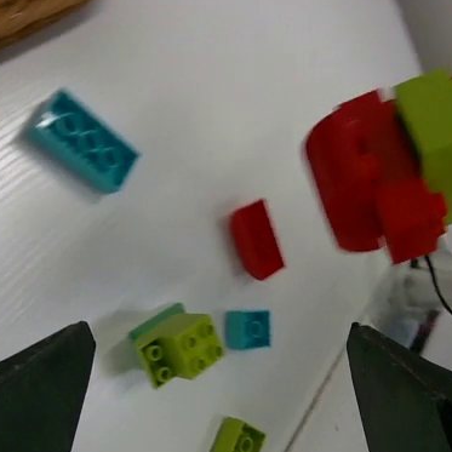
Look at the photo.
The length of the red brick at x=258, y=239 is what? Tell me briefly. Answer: I'd put the red brick at x=258, y=239 at 62mm.
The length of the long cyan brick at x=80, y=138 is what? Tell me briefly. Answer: I'd put the long cyan brick at x=80, y=138 at 65mm.
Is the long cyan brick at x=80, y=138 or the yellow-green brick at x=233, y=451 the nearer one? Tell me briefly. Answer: The long cyan brick, by the look of it.
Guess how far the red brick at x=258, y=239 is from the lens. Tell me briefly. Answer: It's roughly 395mm from the lens.
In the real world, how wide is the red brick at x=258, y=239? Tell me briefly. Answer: About 35mm, judging by the image.
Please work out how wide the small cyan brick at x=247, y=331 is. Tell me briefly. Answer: Roughly 38mm.
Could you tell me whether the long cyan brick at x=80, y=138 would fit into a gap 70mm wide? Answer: Yes.
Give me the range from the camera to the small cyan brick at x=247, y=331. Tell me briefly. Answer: I'd estimate 387mm.
